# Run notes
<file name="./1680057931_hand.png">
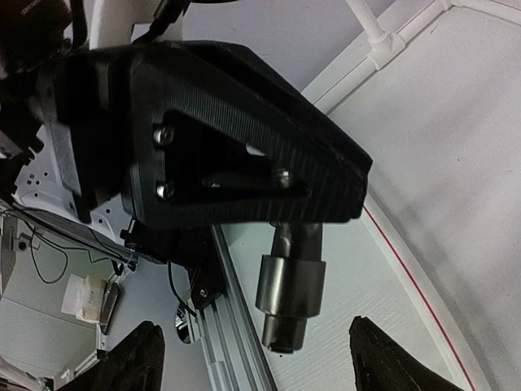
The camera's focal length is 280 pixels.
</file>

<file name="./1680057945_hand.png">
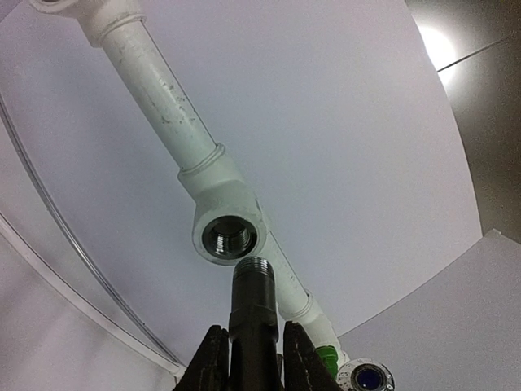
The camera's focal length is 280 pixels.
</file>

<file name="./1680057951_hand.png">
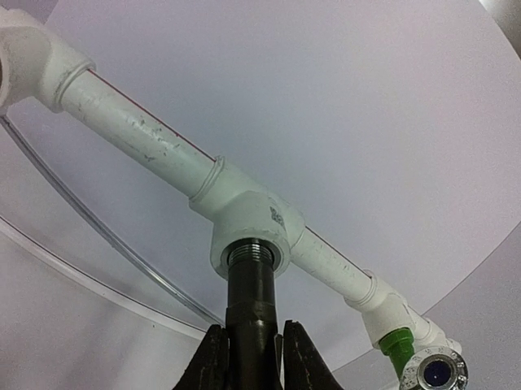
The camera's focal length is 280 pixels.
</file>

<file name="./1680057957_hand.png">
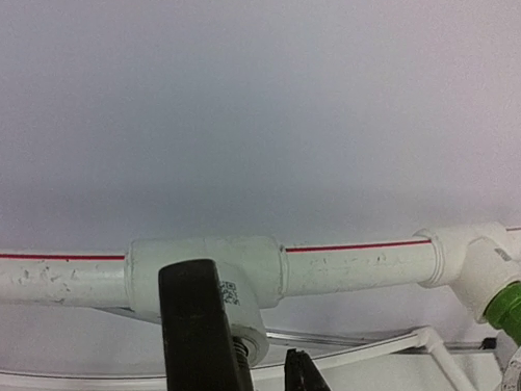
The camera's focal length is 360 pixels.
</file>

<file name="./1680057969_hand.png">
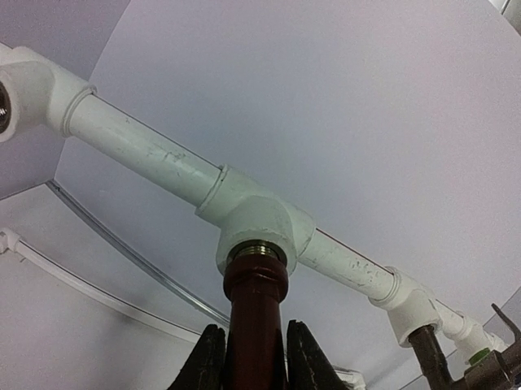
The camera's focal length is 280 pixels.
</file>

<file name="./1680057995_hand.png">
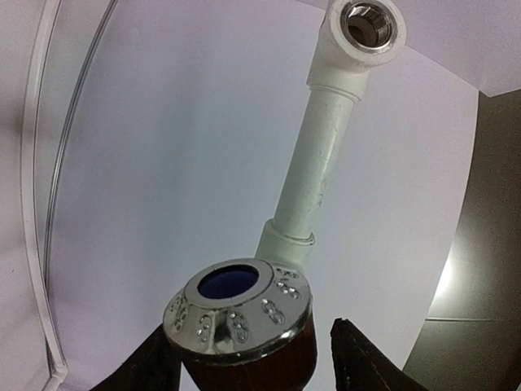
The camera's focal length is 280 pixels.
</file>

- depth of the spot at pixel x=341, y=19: 10.9 centimetres
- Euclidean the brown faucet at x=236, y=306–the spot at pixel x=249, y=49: 55.1 centimetres
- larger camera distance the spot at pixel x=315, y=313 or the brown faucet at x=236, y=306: the spot at pixel x=315, y=313
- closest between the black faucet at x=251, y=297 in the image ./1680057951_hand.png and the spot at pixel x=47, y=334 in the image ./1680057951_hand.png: the black faucet at x=251, y=297 in the image ./1680057951_hand.png
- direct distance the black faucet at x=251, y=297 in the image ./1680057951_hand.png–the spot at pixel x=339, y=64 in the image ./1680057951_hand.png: 45.3 centimetres
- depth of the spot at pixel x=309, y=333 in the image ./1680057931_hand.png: 29.6 centimetres
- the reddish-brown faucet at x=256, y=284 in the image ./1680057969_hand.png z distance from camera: 9.6 centimetres
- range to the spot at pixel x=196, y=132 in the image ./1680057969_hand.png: 51.9 centimetres
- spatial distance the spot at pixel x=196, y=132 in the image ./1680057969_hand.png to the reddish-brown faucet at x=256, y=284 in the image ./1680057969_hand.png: 46.3 centimetres
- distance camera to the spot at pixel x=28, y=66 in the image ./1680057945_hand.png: 43.8 centimetres
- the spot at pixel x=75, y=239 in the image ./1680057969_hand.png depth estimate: 51.5 centimetres
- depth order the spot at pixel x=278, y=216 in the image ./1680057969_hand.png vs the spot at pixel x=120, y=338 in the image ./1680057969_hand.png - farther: the spot at pixel x=120, y=338 in the image ./1680057969_hand.png
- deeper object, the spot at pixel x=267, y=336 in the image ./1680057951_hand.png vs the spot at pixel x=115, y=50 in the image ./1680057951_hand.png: the spot at pixel x=115, y=50 in the image ./1680057951_hand.png
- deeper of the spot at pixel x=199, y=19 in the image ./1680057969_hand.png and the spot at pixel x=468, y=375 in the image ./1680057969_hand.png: the spot at pixel x=199, y=19 in the image ./1680057969_hand.png
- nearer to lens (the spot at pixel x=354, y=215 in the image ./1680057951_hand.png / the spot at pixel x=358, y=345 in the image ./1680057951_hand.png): the spot at pixel x=354, y=215 in the image ./1680057951_hand.png
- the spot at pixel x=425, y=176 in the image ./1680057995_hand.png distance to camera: 56.9 centimetres
